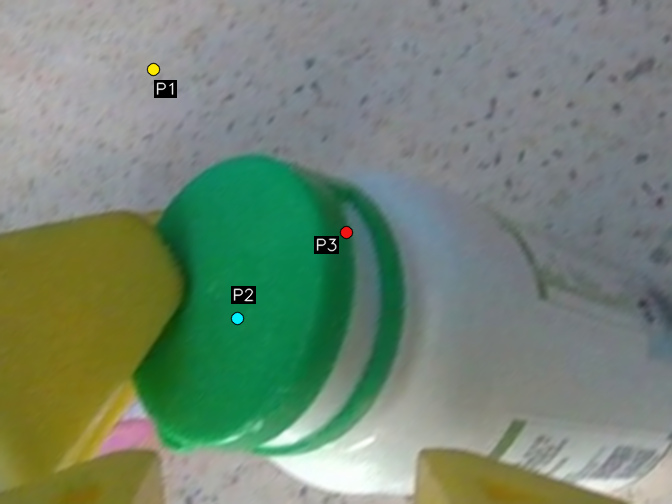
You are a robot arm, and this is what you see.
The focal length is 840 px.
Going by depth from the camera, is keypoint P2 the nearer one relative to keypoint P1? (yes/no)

Yes.

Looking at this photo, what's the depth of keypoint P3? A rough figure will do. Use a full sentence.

The estimated depth of keypoint P3 from the camera is 106 mm.

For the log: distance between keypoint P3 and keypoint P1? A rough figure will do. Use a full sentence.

Going straight from keypoint P3 to keypoint P1 covers 246 mm.

